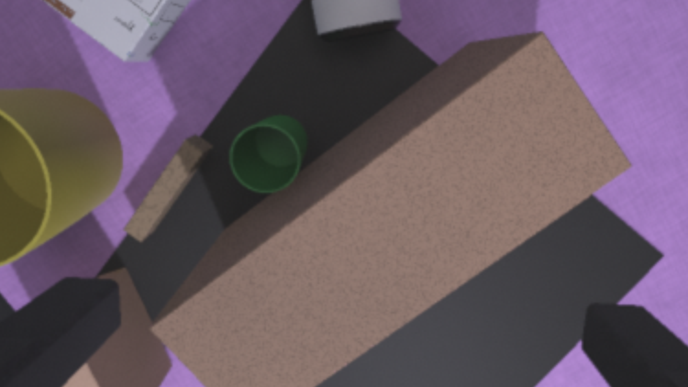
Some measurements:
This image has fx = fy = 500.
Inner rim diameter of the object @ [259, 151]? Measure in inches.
1.5
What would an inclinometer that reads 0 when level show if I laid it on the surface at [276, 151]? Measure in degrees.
1
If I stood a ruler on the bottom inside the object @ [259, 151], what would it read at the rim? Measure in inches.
2.4
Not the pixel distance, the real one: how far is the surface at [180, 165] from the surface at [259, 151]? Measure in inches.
2.1
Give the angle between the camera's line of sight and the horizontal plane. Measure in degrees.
75
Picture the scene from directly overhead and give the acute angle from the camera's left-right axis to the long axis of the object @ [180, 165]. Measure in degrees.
53
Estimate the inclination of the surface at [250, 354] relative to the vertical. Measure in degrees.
90
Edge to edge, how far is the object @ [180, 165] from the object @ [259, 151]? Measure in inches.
1.1
